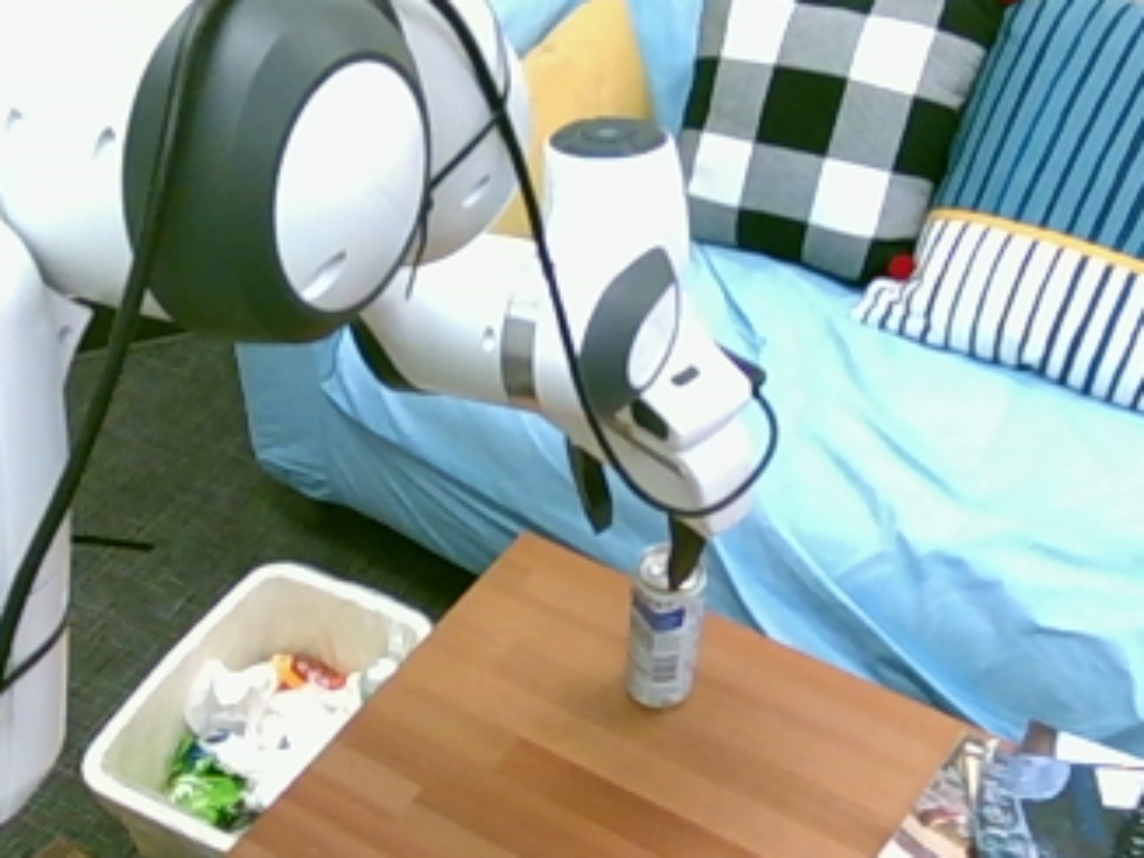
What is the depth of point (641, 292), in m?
0.764
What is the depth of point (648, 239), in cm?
79.0
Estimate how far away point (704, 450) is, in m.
0.875
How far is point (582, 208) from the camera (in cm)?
77.3
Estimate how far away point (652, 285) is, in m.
0.771
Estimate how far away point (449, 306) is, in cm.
78.1
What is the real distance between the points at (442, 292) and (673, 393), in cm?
16.8
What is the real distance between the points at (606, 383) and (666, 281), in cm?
7.0
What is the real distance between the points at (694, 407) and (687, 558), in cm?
16.0
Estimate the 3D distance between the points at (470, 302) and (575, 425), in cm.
23.2
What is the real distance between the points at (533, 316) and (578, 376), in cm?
4.1
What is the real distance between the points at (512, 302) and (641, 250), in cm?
8.1
